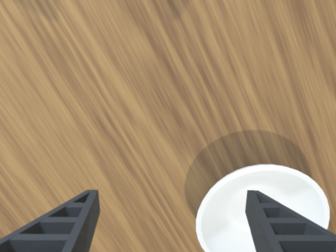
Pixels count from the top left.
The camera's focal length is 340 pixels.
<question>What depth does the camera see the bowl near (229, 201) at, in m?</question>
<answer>0.227 m</answer>
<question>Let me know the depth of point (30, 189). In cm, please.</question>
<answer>23.0 cm</answer>
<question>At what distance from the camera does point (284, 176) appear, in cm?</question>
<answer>21.4 cm</answer>
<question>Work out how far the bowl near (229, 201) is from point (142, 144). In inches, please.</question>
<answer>2.8 in</answer>
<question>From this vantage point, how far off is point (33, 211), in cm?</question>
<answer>23.7 cm</answer>
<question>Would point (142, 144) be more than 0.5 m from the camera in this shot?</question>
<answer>No</answer>
